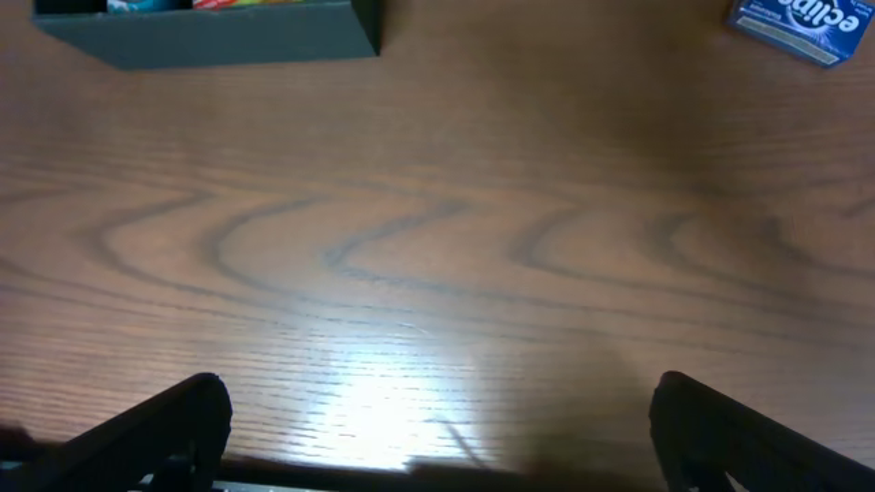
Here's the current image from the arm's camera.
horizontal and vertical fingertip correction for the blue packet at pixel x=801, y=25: 0.24 m to the right and 0.08 m up.
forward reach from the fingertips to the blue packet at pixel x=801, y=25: 0.25 m.
